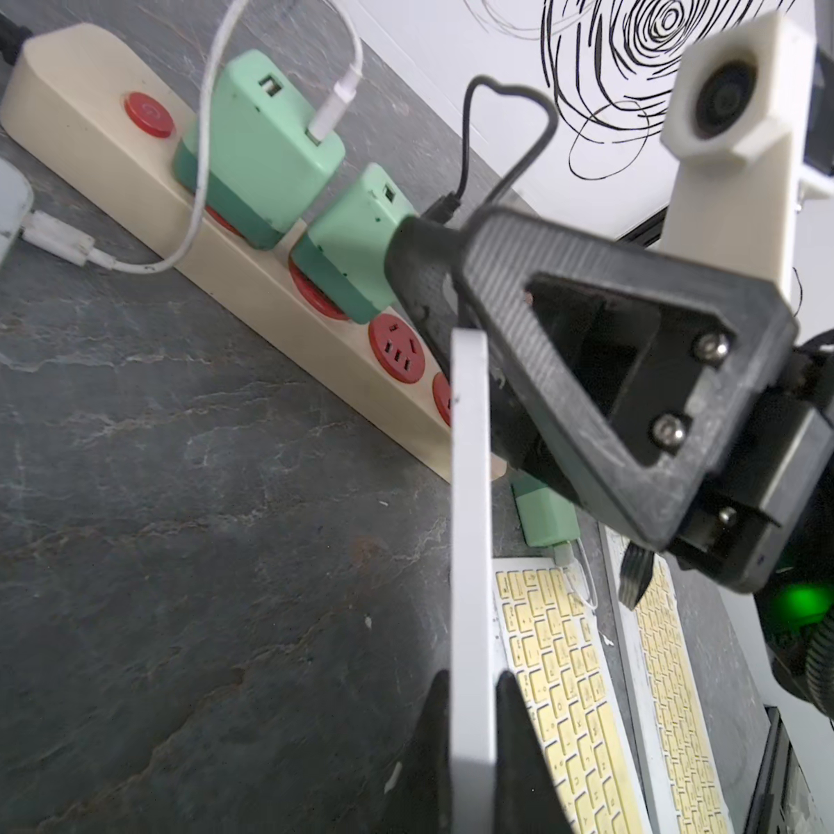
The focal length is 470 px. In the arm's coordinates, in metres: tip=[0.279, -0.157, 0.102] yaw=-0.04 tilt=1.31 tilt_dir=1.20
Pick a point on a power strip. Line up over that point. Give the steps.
Power strip: at (96, 145)
Spot straight below the gripper: (239, 734)
Gap right in the image ≈ -0.112 m
Gap up in the image ≈ 0.147 m
Image right, in the arm's axes = (cos(yaw), sin(yaw)) = (cos(-0.04), sin(-0.04)) = (0.999, -0.040)
Image up, in the arm's axes = (-sin(yaw), cos(yaw)) = (0.040, 0.999)
Move = gap right × image right + gap up × image up = -0.112 × (0.999, -0.040) + 0.147 × (0.040, 0.999) = (-0.106, 0.151) m
Goal = tip + move = (0.279, -0.157) + (-0.106, 0.151) = (0.173, -0.006) m
Distance to move = √((-0.106)² + 0.151²) = 0.184 m
Lined up before the move (within 0.02 m)? 0.184 ≥ 0.02, so no
